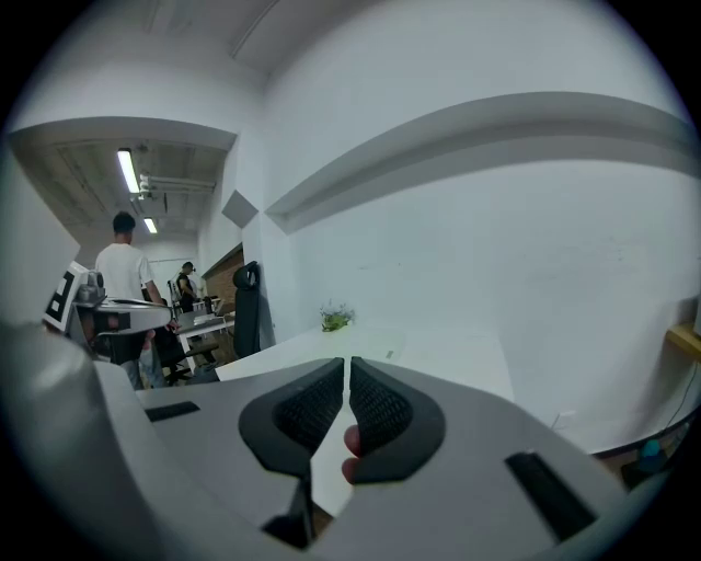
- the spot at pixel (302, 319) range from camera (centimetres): 107.3
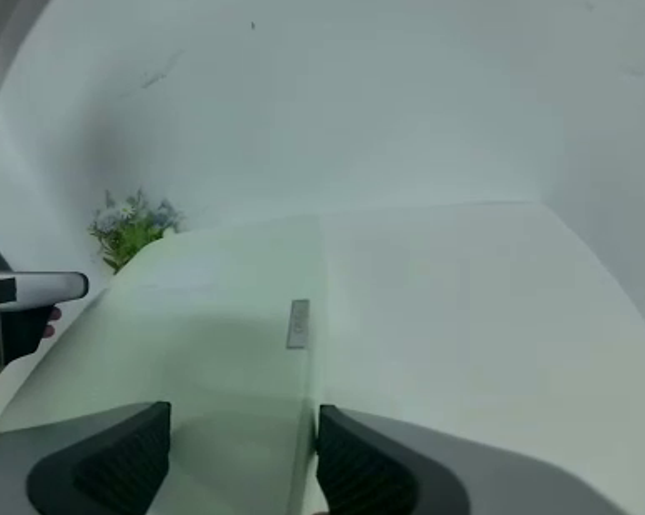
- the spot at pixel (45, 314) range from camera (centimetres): 12.5
